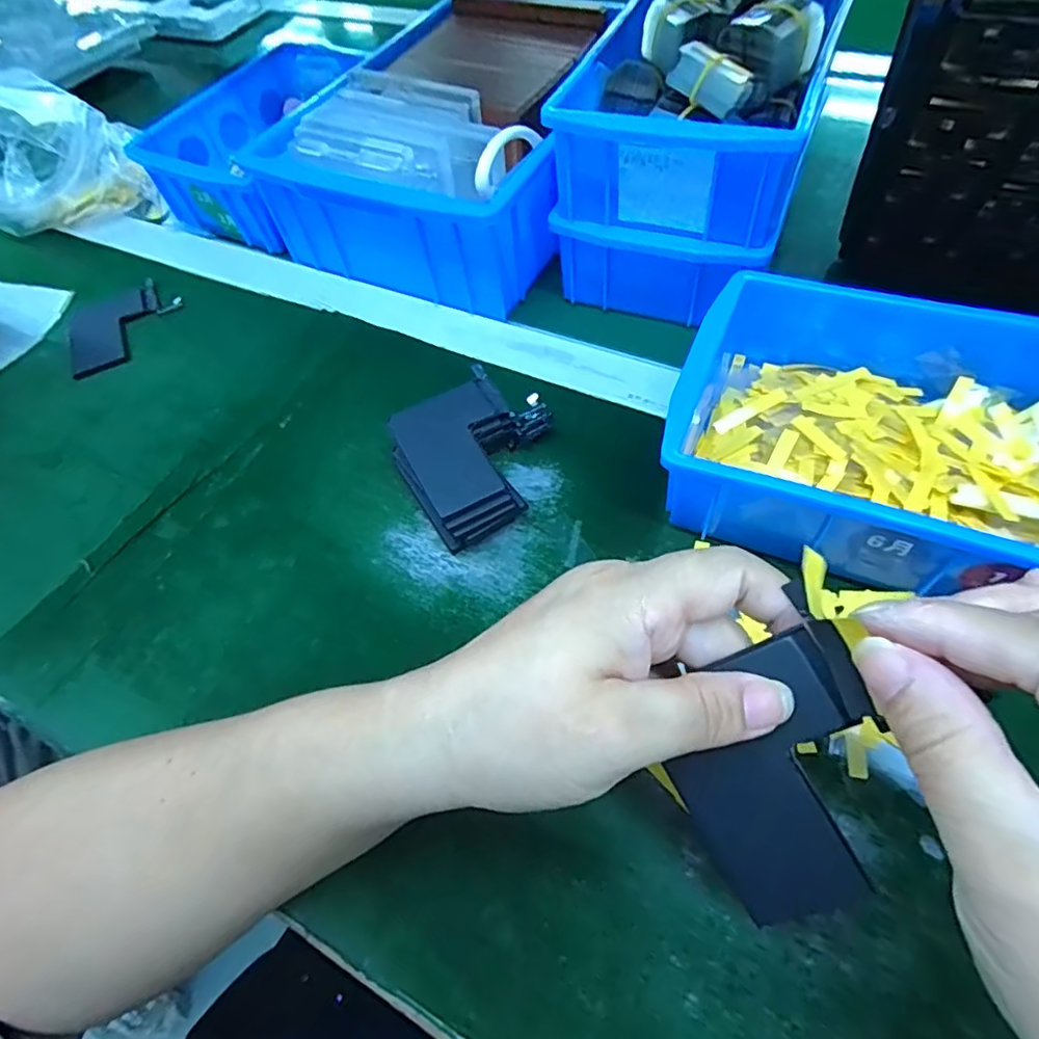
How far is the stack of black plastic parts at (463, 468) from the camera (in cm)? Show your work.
Endpoints: (411, 492), (547, 407)
Actual size ≈ 8.7 cm
Apparent size = √((547 − 411)² + (492 − 407)²) = 160 px
Focal length ≈ 600 px
Depth = focal length × actual size / apparent size = 600 × 8.7 / 160 = 32.6 cm
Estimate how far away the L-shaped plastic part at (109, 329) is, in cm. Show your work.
Endpoints: (68, 348), (184, 302)
Actual size ≈ 9.1 cm
Apparent size = √((184 − 68)² + (348 − 302)²) = 125 px
Depth = focal length × actual size / apparent size = 600 × 9.1 / 125 = 43.7 cm
